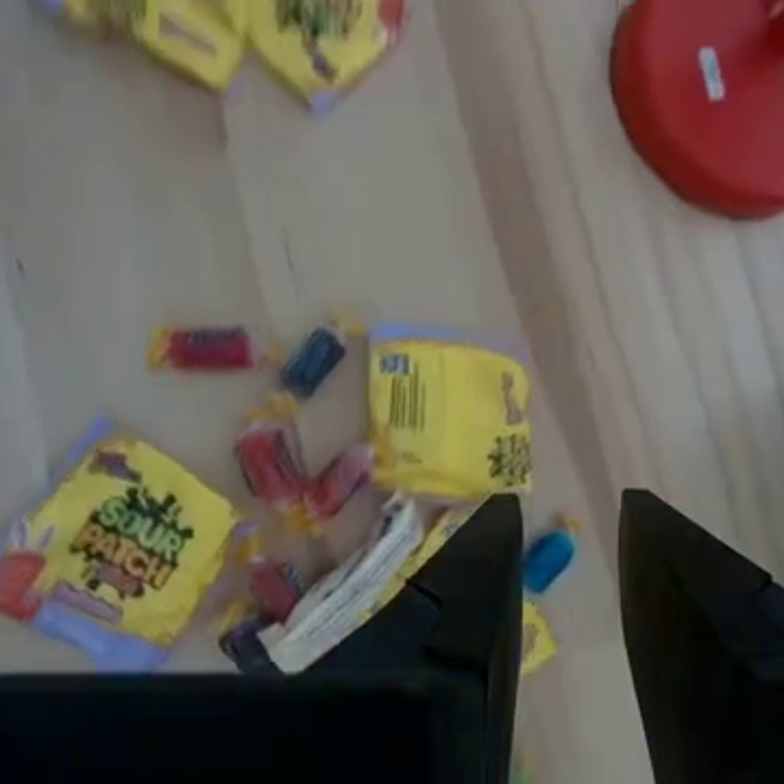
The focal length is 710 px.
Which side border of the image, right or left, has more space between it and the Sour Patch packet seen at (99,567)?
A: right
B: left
A

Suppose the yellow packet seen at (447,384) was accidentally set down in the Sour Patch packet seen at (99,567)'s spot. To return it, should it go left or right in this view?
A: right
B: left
A

